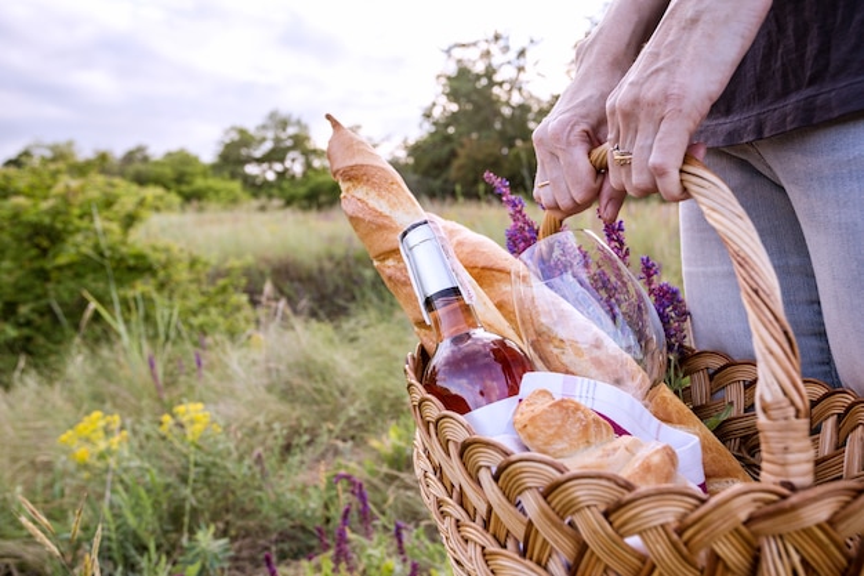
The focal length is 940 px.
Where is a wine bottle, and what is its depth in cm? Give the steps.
Position in the image: (457, 329)
Edges: (413, 224), (489, 404)
Span in the image = √((489 - 413)² + (404 - 224)²) = 195 px
Actual span ≈ 13.8 cm
Distance from the camera = focal length × actual span / span in the image = 940 × 13.8 / 195 = 66.5 cm
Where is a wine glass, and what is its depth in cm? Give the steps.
Position in the image: (585, 299)
Edges: (519, 260), (665, 348)
Span in the image = √((665 - 519)² + (348 - 260)²) = 170 px
Actual span ≈ 13.0 cm
Distance from the camera = focal length × actual span / span in the image = 940 × 13.0 / 170 = 71.9 cm
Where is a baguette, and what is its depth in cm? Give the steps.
Position in the image: (492, 293)
Edges: (330, 169), (748, 480)
Span in the image = √((748 - 330)² + (480 - 169)²) = 521 px
Actual span ≈ 43.3 cm
Distance from the camera = focal length × actual span / span in the image = 940 × 43.3 / 521 = 78.1 cm
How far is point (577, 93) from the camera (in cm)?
72.3
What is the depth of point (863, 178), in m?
0.674
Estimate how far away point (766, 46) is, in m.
0.728
